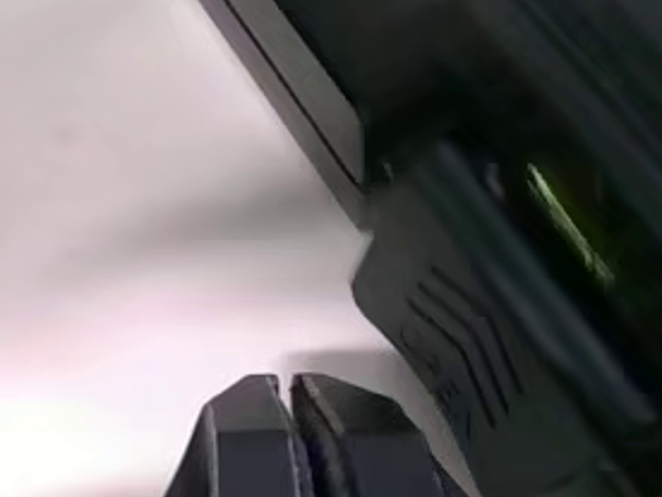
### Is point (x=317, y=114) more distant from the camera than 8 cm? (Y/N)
Y

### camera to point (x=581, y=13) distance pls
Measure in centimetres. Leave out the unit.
9.9

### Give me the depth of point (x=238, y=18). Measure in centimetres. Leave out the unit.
12.5

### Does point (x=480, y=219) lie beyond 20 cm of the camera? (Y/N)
N

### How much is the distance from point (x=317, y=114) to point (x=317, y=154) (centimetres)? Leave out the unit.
1.0

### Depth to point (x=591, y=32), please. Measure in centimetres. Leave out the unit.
9.8

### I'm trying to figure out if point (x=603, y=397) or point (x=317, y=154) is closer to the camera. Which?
point (x=603, y=397)

